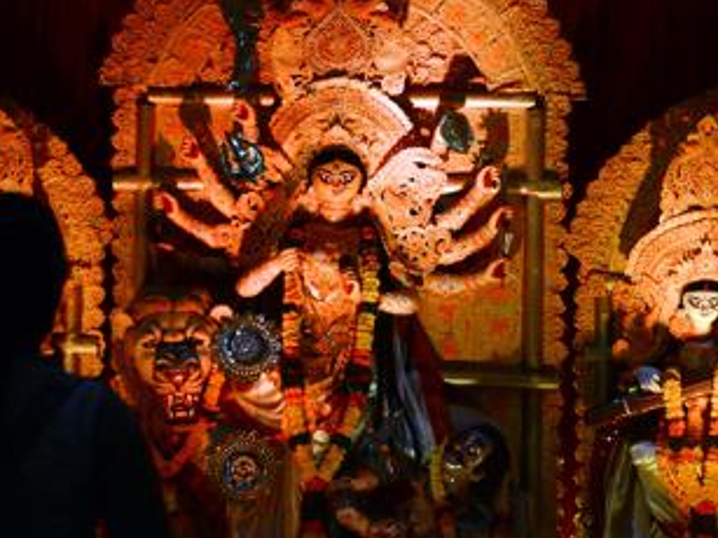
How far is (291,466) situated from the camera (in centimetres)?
701

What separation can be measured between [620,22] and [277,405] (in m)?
2.11

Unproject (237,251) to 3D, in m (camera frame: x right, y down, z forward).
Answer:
(-0.46, -0.07, 7.31)

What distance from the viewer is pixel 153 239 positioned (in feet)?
24.2

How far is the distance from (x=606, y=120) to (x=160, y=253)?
73.8 inches

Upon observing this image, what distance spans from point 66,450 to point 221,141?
17.3ft

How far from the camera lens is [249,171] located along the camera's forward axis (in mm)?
7296

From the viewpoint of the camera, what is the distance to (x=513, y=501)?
7.06 metres

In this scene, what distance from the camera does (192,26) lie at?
7.41m

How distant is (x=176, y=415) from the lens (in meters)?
7.07

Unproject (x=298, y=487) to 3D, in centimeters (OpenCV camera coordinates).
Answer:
(-22, 80, 699)

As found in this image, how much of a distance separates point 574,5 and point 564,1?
0.04m

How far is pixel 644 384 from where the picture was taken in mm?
7038

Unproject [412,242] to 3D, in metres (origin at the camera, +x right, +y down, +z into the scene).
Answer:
(0.20, -0.10, 7.24)

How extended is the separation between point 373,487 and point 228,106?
1.61 metres

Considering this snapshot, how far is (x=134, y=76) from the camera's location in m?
7.38

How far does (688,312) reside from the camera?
282 inches

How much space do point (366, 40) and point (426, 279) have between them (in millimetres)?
956
